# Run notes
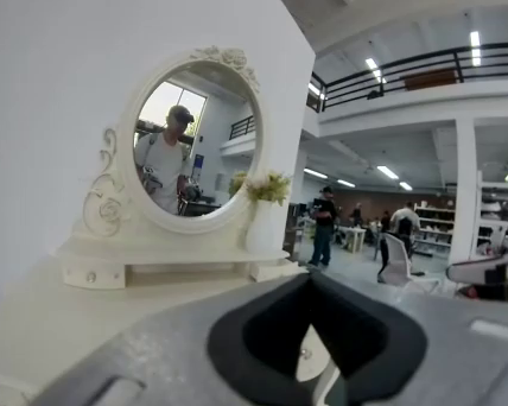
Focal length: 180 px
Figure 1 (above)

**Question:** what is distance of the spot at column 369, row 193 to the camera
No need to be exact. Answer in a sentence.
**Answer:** In camera coordinates, the spot at column 369, row 193 has a depth of 17ft.

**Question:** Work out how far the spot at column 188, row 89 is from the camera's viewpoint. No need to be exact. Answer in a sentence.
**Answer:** By my estimate, the spot at column 188, row 89 is 2ft from the camera.

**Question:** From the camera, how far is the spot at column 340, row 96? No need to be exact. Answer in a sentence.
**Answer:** Relative to the camera, the spot at column 340, row 96 sits at a depth of 10ft.

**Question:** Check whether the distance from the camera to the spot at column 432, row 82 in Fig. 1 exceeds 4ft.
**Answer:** yes

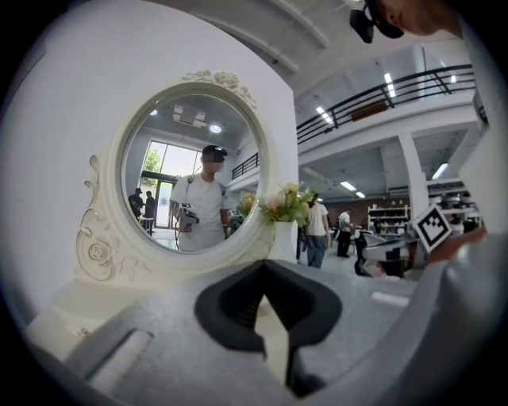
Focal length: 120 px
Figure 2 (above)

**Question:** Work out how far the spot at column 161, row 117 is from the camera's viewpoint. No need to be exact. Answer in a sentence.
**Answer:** The picture puts the spot at column 161, row 117 at a depth of 1ft.

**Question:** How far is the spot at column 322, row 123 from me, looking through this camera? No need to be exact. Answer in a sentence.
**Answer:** The picture puts the spot at column 322, row 123 at a depth of 9ft.

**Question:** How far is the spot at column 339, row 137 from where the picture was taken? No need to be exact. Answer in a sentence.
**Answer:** By my estimate, the spot at column 339, row 137 is 7ft from the camera.

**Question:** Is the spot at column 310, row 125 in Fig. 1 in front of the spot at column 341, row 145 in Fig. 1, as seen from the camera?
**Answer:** yes

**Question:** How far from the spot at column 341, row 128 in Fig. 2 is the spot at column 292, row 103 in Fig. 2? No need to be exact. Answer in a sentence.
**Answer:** The actual distance between the spot at column 292, row 103 in Fig. 2 and the spot at column 341, row 128 in Fig. 2 is close to 8ft.

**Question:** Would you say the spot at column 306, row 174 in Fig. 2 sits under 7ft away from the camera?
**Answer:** no

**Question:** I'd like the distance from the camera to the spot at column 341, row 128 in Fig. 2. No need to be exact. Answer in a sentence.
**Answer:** The distance between the lens and the spot at column 341, row 128 in Fig. 2 is 7ft.

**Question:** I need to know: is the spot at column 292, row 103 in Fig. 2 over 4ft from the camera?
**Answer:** no

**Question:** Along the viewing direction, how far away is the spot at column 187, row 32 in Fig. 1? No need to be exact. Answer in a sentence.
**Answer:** The distance between the camera and the spot at column 187, row 32 in Fig. 1 comes out to 2ft.

